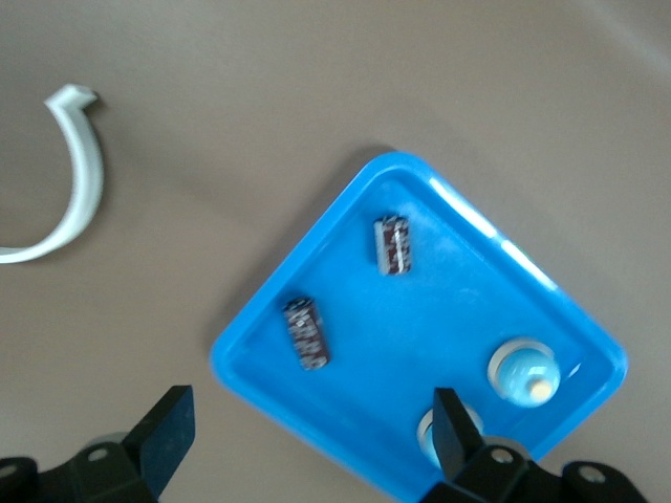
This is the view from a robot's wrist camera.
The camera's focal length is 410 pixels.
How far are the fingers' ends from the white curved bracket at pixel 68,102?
297 millimetres
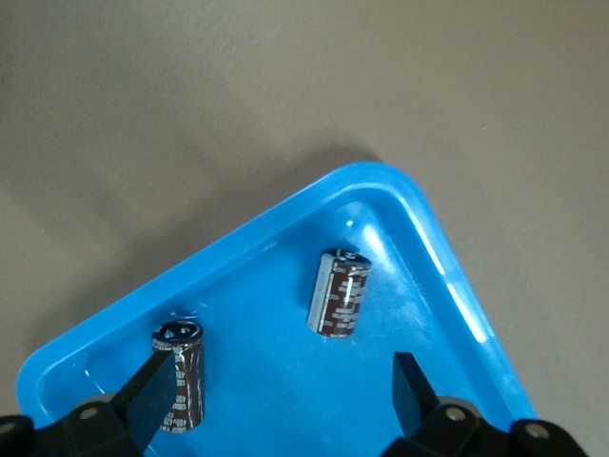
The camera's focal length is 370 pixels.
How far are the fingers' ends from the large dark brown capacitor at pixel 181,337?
80 millimetres
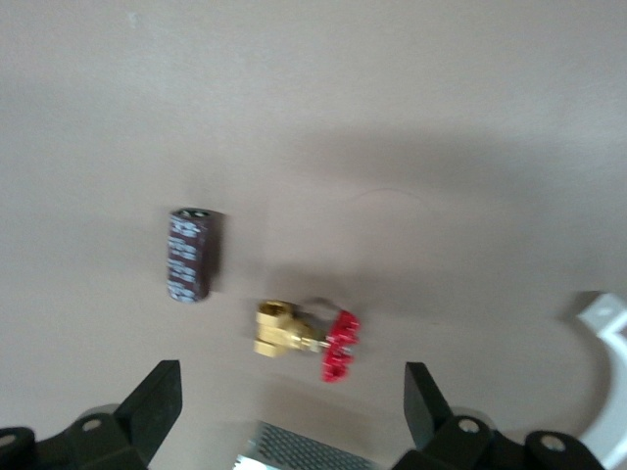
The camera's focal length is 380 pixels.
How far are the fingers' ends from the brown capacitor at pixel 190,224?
132 millimetres
